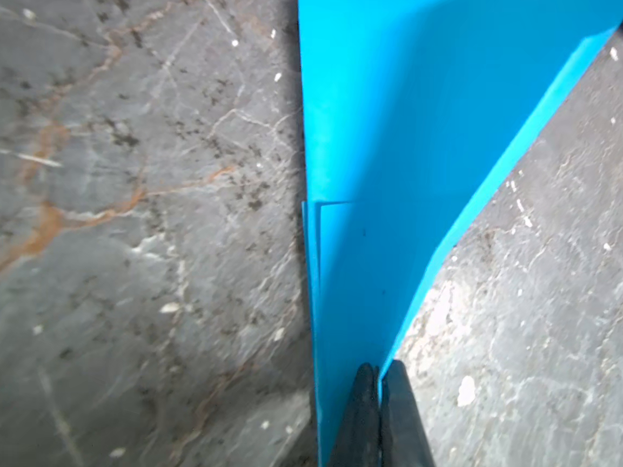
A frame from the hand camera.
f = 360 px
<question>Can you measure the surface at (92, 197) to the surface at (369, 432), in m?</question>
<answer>roughly 0.075 meters</answer>
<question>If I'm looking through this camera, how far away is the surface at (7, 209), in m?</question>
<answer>roughly 0.086 meters</answer>
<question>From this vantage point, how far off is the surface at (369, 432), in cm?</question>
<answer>roughly 7.9 centimeters</answer>
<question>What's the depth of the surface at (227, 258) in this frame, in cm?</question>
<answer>roughly 9.6 centimeters</answer>
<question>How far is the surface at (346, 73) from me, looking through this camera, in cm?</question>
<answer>roughly 10.0 centimeters</answer>
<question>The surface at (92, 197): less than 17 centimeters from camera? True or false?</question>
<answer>true</answer>
